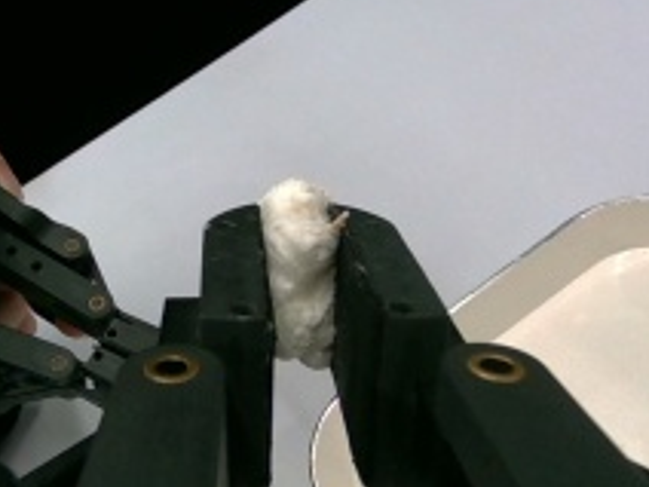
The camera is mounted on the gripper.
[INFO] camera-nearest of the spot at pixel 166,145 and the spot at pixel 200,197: The spot at pixel 200,197
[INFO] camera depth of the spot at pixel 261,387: 78 millimeters
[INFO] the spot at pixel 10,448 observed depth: 290 millimeters
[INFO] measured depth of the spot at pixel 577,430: 65 millimeters
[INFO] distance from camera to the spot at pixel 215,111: 443 millimeters
